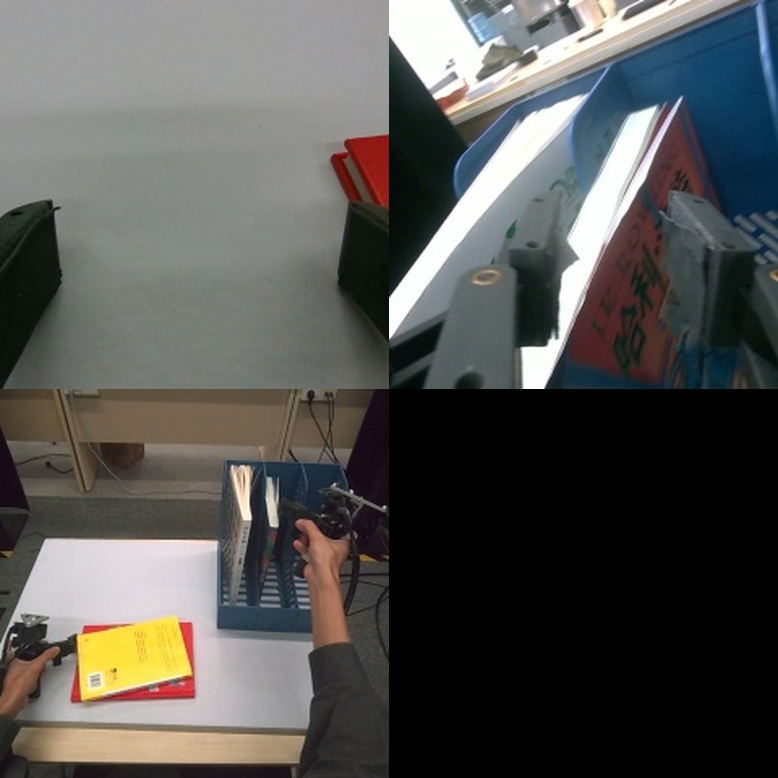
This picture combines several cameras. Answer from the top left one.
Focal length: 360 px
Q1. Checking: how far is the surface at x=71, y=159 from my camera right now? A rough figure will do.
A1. About 118 mm.

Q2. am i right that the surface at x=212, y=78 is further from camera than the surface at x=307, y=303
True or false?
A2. True.

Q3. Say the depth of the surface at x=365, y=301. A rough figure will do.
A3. About 83 mm.

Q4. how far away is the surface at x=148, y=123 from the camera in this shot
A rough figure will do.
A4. About 128 mm.

